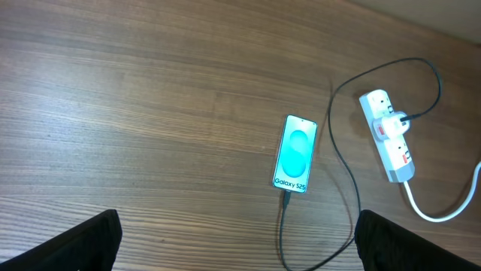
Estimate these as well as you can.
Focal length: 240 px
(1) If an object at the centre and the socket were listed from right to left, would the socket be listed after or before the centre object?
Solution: before
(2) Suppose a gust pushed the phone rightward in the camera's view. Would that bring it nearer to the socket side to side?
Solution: yes
